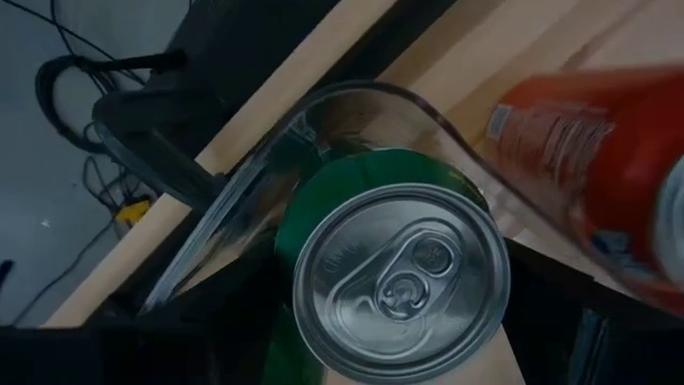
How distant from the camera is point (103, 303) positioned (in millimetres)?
248

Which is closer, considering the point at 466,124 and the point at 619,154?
the point at 619,154

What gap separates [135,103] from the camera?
7.46 inches

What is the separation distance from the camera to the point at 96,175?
111.7 centimetres

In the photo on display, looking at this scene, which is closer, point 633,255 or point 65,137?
point 633,255

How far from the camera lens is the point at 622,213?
95 mm

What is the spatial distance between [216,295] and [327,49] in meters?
0.152

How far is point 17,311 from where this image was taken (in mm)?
1319

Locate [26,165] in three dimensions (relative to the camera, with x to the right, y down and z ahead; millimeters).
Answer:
(-1073, -103, 1154)

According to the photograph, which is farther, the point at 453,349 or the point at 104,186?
the point at 104,186

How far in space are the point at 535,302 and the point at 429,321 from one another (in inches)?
1.01

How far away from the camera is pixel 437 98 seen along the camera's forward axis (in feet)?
0.639

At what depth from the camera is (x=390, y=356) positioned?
0.091 meters

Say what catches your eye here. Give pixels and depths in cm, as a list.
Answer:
- green soda can (398, 280): 8.6 cm

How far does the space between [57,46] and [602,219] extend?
4.636ft

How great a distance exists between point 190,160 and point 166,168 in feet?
0.046

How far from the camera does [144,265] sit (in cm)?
23.8

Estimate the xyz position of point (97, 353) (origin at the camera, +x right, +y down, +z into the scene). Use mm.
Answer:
(-28, 18, 39)
